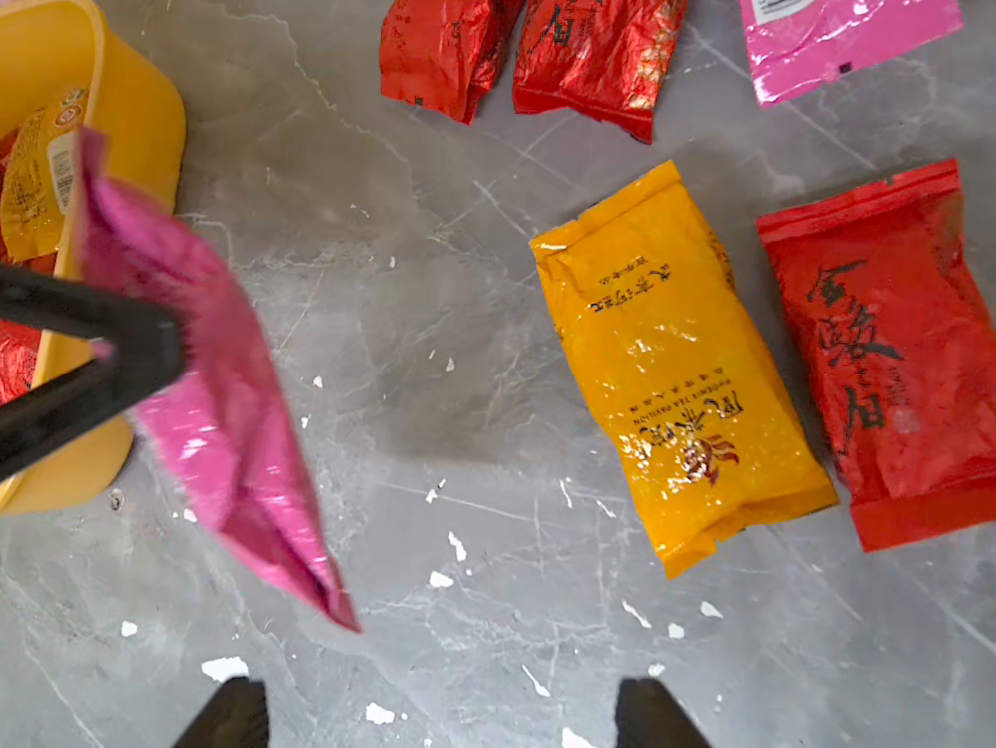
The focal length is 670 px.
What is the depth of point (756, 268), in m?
0.232
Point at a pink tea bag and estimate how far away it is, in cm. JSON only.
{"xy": [217, 402], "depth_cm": 16.7}
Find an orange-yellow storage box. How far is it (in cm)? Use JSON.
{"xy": [30, 60], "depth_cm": 38.1}
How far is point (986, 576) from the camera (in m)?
0.190
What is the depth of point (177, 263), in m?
0.157
